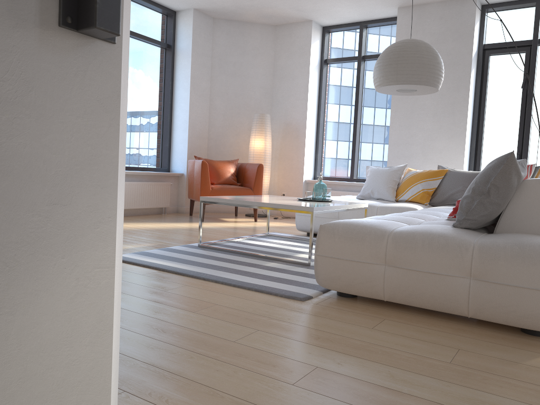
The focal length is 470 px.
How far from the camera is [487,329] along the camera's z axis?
2.20m

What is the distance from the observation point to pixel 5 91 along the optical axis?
29.1 inches

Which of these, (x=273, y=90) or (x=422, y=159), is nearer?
(x=422, y=159)

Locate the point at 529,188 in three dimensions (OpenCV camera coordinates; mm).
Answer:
(1390, -75, 2502)

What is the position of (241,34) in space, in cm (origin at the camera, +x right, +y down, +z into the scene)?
(-44, -262, 729)

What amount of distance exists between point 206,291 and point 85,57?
1.91m

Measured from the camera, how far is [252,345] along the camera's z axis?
184 centimetres

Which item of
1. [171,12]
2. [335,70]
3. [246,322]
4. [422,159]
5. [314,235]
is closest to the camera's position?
[246,322]

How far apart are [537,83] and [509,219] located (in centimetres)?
422

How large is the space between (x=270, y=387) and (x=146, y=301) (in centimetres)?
108

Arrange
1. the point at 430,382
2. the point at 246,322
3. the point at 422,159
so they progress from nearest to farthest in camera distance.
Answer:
the point at 430,382 < the point at 246,322 < the point at 422,159

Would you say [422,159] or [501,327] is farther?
[422,159]

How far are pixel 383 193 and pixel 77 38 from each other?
4696 mm

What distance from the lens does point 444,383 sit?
1.59 metres

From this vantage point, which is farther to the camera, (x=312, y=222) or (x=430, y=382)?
(x=312, y=222)

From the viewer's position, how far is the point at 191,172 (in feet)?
21.1

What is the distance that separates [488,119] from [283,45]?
10.5 ft

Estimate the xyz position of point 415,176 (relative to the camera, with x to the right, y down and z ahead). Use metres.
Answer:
(1.59, -0.29, 5.13)

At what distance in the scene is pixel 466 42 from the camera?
5885 mm

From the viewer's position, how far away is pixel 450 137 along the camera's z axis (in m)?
6.02

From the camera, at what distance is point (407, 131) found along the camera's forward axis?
631 centimetres

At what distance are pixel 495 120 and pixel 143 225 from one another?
4684mm

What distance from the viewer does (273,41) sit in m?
7.40
